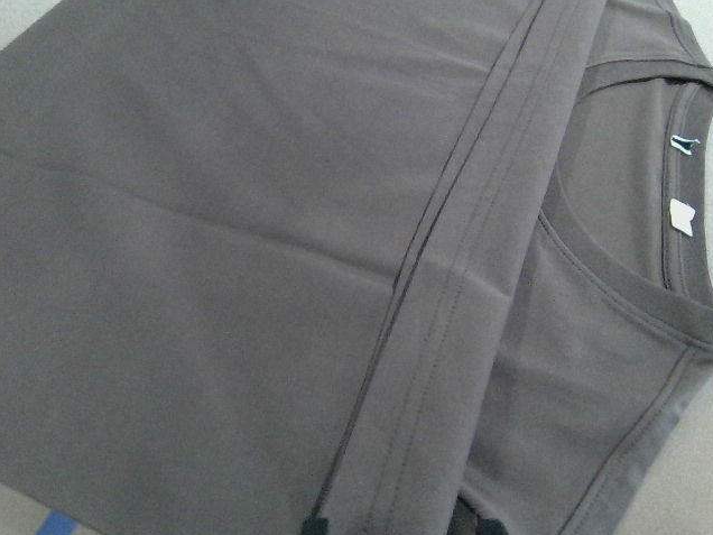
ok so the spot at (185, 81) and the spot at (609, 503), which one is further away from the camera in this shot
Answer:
The spot at (185, 81).
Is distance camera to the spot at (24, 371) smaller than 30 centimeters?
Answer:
Yes.
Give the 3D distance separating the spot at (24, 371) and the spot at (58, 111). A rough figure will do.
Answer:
13 centimeters.
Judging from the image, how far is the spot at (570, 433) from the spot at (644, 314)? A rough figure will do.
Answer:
7 centimeters.
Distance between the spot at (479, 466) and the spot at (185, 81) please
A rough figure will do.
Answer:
23 centimeters.
